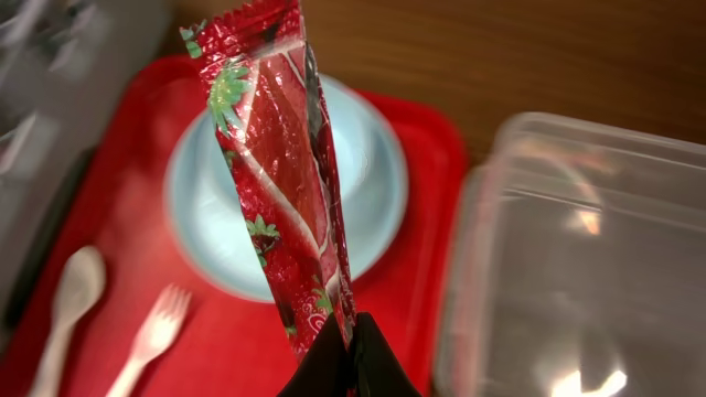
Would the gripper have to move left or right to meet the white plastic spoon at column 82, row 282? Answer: Left
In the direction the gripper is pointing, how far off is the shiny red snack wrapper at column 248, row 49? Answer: 0.7 cm
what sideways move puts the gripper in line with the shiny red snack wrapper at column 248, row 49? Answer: Left: 2.1 cm
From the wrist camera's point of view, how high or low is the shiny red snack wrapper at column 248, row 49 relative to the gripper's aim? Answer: Up: 6.8 cm
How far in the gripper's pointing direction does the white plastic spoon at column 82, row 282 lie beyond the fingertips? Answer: 14.4 cm
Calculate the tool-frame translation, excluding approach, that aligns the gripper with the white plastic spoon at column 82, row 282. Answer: Left: 20.4 cm / down: 9.9 cm
